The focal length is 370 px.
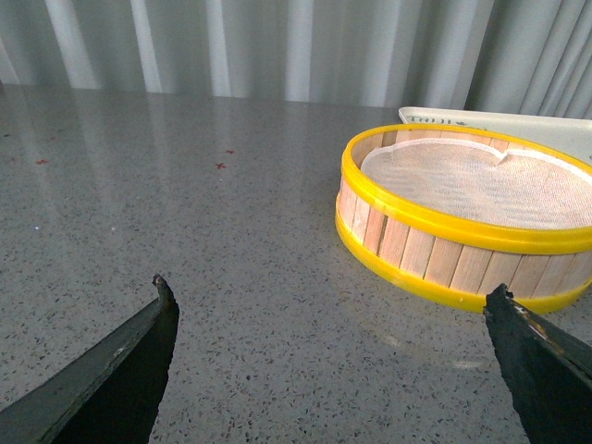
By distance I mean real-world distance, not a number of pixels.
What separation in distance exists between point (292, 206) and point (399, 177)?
0.111 m

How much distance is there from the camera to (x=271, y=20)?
2.228 ft

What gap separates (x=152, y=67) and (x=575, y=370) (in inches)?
31.16

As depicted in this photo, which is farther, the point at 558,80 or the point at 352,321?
the point at 558,80

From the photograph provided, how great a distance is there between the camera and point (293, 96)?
2.415 feet

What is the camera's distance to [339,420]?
0.602ft

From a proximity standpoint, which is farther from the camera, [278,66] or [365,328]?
[278,66]

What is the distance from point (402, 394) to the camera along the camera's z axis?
0.647 feet

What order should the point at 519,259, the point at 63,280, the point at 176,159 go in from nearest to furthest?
the point at 519,259 < the point at 63,280 < the point at 176,159

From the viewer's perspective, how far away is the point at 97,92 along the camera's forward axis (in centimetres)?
75.6

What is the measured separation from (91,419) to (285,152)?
0.456 metres

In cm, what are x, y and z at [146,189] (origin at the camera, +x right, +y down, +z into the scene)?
(-15.8, -4.1, 39.0)

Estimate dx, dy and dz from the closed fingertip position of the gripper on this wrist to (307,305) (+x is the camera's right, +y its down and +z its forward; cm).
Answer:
(-0.1, 3.2, 15.0)

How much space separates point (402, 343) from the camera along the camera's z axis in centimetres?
22.7

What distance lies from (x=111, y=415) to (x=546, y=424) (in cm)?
9.0

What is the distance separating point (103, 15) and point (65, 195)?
50.7 cm

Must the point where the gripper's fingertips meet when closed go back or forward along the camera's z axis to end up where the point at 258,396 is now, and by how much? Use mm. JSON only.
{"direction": "forward", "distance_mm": 91}

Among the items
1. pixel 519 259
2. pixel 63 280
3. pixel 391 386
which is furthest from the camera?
pixel 63 280

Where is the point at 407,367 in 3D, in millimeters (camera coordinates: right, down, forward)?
(65, 81, 212)

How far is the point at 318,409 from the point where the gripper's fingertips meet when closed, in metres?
0.112

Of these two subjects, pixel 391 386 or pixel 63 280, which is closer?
pixel 391 386

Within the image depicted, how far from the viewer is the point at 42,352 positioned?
8.26 inches

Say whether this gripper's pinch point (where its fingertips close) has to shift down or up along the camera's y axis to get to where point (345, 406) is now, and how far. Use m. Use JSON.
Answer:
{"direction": "down", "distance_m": 0.071}

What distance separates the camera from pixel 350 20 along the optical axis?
66.9 centimetres

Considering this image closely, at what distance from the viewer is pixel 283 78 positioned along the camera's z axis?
72.6 cm

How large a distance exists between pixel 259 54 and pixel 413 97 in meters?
0.315

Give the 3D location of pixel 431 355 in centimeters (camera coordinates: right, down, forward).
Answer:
(8.2, 7.7, 22.1)
